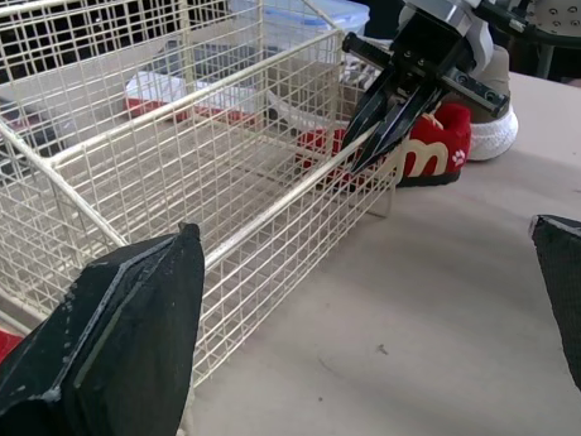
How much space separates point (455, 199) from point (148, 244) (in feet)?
1.282

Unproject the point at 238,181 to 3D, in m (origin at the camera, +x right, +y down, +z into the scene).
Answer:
(-0.044, -0.032, 0.436)

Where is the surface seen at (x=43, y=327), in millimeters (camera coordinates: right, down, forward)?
(-31, 14, 64)

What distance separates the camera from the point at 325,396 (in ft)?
0.885

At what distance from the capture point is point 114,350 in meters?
0.062

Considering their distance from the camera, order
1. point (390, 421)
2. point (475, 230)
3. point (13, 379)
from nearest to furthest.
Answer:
1. point (13, 379)
2. point (390, 421)
3. point (475, 230)

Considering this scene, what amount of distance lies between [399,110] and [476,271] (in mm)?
131

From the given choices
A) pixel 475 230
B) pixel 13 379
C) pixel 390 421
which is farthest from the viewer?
pixel 475 230

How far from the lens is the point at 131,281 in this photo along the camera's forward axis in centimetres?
7.2

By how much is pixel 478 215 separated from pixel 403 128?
13.9cm

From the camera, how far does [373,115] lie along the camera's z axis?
33.6cm

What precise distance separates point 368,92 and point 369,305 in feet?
0.477

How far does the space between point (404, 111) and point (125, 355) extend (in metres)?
0.288

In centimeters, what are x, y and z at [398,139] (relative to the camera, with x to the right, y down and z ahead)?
(7.2, -5.2, 32.6)

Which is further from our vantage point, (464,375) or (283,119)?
(283,119)

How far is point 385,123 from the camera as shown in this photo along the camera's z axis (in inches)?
12.74

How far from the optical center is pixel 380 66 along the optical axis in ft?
1.103

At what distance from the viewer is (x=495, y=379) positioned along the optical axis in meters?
0.279

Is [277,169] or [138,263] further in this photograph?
[277,169]

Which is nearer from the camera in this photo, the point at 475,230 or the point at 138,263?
the point at 138,263

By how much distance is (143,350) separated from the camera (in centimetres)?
6.9

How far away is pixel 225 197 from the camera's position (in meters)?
0.415

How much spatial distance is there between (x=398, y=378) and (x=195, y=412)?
113 millimetres
